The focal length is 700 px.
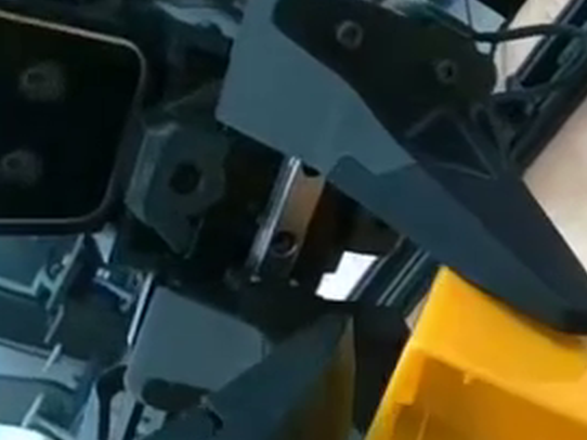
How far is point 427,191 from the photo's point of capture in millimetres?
110

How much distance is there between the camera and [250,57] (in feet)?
0.427

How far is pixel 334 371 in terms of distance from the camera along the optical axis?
0.092 metres

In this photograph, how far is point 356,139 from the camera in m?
0.121

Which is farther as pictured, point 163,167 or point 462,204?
point 163,167

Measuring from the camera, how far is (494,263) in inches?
3.95

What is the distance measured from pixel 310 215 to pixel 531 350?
3.22 inches

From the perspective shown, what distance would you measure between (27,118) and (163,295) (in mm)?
44

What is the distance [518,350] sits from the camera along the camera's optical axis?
3.50 inches

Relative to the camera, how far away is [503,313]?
0.098 metres

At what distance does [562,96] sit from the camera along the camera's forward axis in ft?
1.501

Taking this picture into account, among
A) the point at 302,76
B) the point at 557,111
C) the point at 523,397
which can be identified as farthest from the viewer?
the point at 557,111

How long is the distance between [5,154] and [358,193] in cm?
7.2

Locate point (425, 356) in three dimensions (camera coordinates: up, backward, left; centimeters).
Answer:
(-1.7, -8.4, -1.6)

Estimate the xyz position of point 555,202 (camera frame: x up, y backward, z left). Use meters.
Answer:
(0.011, -0.445, -0.174)

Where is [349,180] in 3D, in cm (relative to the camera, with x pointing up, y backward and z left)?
(0.7, -12.1, -1.0)

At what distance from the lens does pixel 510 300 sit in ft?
0.322

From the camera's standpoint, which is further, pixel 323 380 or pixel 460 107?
pixel 460 107

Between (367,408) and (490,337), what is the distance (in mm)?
51

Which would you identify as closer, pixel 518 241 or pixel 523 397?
pixel 523 397

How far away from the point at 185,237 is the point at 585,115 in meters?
0.373

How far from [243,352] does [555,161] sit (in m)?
0.375

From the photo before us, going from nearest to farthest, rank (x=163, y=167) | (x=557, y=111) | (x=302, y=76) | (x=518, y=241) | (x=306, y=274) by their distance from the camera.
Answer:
1. (x=518, y=241)
2. (x=302, y=76)
3. (x=163, y=167)
4. (x=306, y=274)
5. (x=557, y=111)
